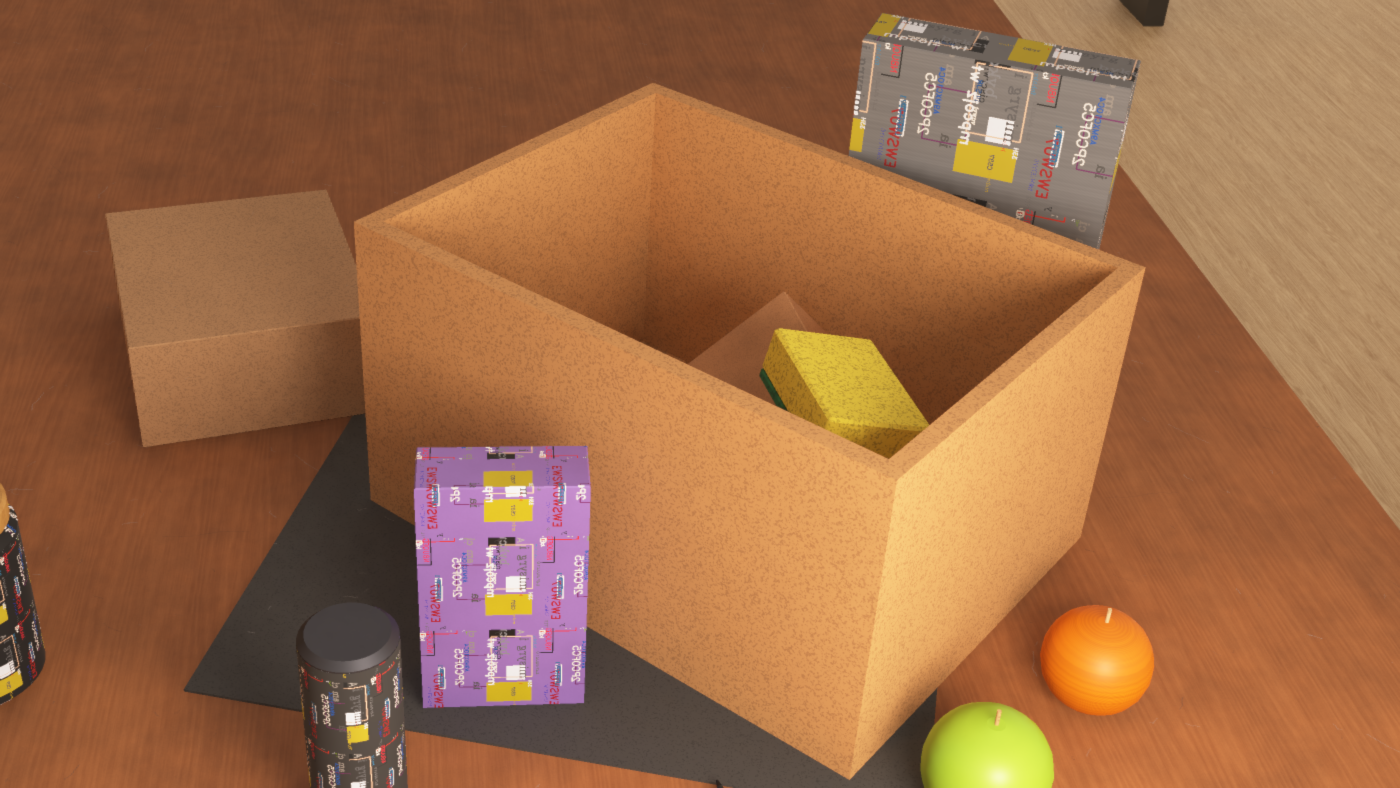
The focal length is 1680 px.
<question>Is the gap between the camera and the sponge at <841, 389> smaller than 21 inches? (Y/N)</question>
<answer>N</answer>
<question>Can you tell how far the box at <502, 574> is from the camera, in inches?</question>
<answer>The depth is 37.8 inches.</answer>
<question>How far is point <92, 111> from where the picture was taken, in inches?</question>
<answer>Approximately 65.3 inches.</answer>
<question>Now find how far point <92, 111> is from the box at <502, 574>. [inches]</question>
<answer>Close to 36.7 inches.</answer>
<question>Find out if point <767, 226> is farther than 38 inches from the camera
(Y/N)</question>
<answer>Y</answer>
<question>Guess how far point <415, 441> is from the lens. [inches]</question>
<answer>Maybe 43.8 inches.</answer>
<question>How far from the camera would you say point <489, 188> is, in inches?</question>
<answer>Around 44.4 inches.</answer>
